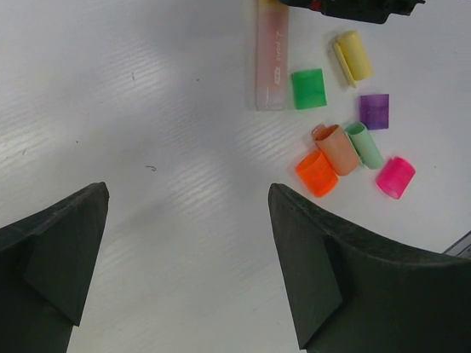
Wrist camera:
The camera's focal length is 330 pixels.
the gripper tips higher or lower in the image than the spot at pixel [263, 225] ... higher
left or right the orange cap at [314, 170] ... right
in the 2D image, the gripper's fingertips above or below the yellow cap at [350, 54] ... below
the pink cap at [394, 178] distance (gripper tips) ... 0.234 metres
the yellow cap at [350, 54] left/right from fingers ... right by 0.127 metres
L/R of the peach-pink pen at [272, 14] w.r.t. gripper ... right
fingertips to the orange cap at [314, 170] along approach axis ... 0.078 metres
